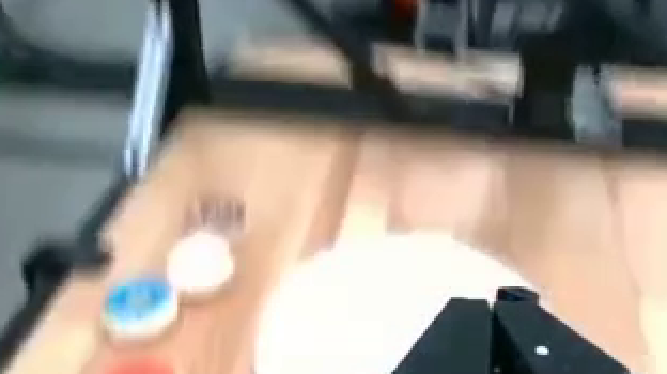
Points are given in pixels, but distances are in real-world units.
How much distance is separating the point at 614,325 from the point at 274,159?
328mm

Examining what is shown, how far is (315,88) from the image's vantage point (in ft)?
2.35

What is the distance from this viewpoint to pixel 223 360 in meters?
0.45

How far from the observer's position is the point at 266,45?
0.80m

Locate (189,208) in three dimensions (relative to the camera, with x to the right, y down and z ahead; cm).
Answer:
(-11.5, 1.8, 58.2)

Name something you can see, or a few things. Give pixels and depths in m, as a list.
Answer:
- mini donuts (137, 306): 0.473 m
- white plate (375, 332): 0.458 m

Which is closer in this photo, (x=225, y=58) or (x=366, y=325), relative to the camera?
(x=366, y=325)

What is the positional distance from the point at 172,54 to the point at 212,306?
0.908 feet

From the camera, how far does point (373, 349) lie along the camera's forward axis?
44.7 cm

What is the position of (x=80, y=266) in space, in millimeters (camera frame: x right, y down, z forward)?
(-179, 57, 519)

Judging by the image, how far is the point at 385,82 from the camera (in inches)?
26.32

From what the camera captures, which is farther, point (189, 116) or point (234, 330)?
point (189, 116)

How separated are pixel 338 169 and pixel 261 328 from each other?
0.708 ft

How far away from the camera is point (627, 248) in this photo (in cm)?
53.7

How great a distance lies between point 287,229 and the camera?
559mm

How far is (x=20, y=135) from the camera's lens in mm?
2215

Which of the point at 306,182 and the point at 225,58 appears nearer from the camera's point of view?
the point at 306,182

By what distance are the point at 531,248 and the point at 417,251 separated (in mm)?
97
